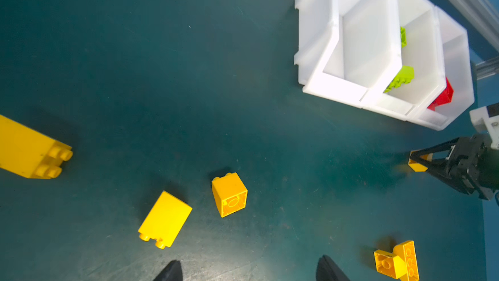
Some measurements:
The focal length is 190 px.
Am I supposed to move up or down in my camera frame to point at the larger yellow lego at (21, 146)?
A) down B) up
B
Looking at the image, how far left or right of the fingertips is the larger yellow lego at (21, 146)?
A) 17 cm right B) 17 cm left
B
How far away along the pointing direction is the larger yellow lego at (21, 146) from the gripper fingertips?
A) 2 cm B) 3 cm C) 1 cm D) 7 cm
D
